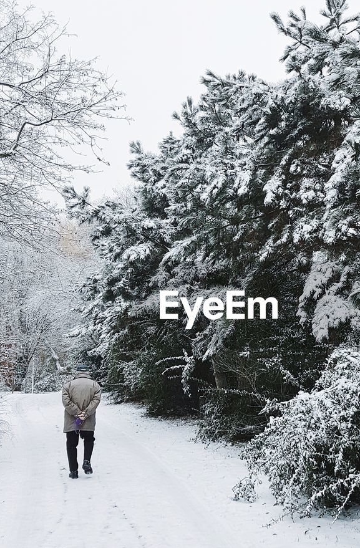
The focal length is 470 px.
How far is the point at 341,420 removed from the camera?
5.21 m

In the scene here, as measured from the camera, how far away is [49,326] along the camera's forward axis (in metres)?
34.7

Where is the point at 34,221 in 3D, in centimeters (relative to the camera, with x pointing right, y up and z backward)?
(-241, 85, -800)

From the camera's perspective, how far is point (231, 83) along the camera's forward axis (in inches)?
332

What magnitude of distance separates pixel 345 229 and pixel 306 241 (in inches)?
49.8

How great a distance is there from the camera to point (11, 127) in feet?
24.1

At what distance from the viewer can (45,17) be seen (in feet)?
25.0

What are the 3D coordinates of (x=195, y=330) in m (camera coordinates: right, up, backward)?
(0.44, -1.58, -12.91)

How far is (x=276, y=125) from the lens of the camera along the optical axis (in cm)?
819

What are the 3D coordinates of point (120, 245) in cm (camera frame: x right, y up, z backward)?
(-163, 78, -1321)

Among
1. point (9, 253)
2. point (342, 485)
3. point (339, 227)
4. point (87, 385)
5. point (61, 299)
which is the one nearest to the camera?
point (342, 485)

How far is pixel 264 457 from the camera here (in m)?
6.05

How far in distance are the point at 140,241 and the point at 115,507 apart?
26.9 ft

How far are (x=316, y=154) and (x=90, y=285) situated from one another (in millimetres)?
10481

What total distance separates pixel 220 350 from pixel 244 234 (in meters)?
3.00

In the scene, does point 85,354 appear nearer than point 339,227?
No

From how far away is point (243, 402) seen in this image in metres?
9.89

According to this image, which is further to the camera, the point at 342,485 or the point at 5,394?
the point at 5,394

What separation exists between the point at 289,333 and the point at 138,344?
283 inches

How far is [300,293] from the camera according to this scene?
9.93 meters

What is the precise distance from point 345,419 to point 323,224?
3.02 m

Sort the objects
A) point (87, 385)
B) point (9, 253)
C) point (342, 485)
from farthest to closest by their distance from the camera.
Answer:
point (9, 253), point (87, 385), point (342, 485)

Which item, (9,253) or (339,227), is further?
(9,253)
